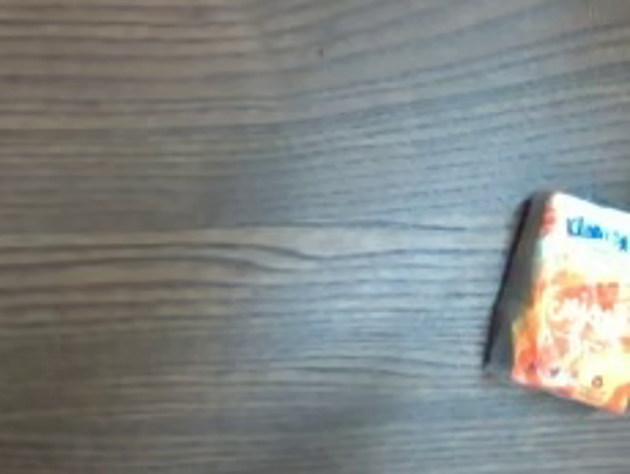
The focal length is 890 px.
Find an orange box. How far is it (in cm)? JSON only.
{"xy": [584, 269], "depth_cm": 33.6}
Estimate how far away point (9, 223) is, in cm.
33.3
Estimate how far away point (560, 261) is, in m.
0.334
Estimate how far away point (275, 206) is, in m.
0.348
